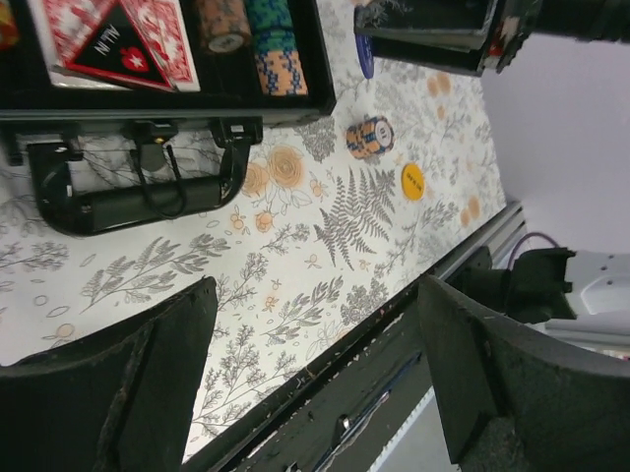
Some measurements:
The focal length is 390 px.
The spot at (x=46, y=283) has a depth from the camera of 224 millimeters.
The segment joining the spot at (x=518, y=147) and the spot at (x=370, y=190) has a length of 449 millimeters.
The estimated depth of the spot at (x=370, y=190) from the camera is 441 millimeters.
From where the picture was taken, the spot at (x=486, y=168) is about 670 millimeters away.
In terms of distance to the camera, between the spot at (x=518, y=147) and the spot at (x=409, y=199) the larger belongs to the spot at (x=518, y=147).
